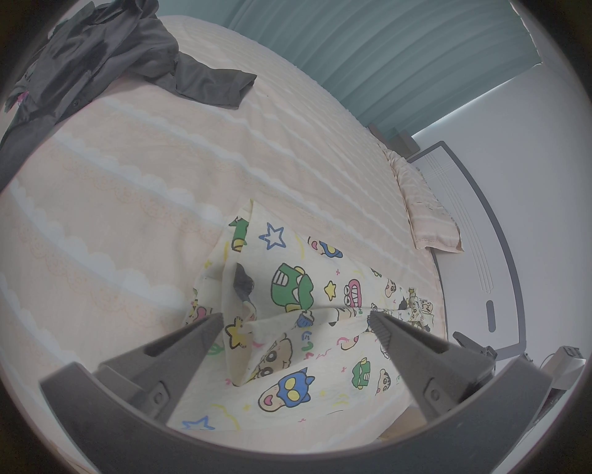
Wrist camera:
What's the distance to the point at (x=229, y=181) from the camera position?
about 156 millimeters
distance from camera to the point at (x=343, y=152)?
about 395 millimeters
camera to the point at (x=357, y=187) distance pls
about 358 millimeters
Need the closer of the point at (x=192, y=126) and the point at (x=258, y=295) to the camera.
the point at (x=258, y=295)
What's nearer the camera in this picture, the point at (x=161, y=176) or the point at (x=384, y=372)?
the point at (x=161, y=176)
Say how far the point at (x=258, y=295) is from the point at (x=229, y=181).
about 117 millimeters
